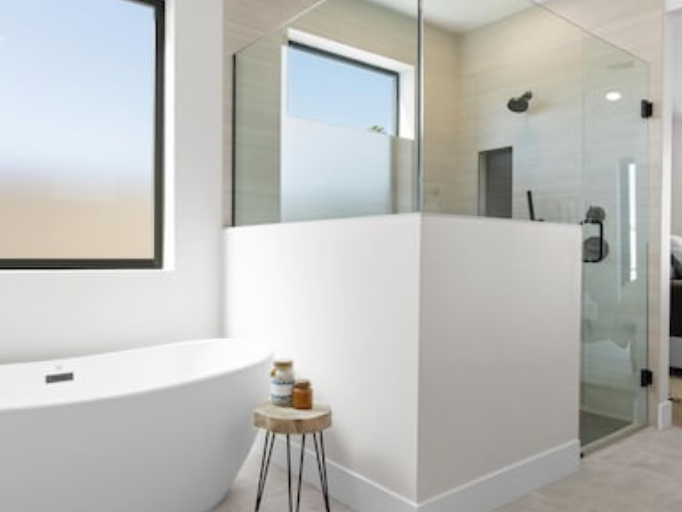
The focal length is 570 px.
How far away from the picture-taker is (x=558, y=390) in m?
2.60

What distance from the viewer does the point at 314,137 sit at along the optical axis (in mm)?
2462

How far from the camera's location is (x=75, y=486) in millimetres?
1691

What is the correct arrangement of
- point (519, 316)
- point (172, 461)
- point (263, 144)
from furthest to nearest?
1. point (263, 144)
2. point (519, 316)
3. point (172, 461)

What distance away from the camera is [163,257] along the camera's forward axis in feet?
9.55

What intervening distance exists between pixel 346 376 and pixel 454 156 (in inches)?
36.7

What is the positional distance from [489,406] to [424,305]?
0.57 m

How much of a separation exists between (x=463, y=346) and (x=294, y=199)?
0.98 meters

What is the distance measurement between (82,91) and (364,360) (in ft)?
6.21

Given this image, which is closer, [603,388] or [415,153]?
[415,153]

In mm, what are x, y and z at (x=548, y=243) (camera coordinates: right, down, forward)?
(879, -54, 2512)

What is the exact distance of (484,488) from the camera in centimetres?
221

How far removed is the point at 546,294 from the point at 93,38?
247 centimetres

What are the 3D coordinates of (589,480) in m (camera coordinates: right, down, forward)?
(1.06, 0.97, 2.56)

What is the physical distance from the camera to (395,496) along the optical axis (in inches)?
80.5

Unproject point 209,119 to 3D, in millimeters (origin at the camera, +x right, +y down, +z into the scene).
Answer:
(-697, -720, 2957)

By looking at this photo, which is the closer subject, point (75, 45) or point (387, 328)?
point (387, 328)

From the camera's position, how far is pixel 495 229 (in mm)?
2247

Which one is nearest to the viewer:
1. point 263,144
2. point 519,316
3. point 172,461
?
point 172,461

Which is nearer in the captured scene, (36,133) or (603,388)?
(36,133)

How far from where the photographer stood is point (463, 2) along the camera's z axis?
7.01ft

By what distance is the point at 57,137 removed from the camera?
2623 millimetres

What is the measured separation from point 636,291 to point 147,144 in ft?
9.03
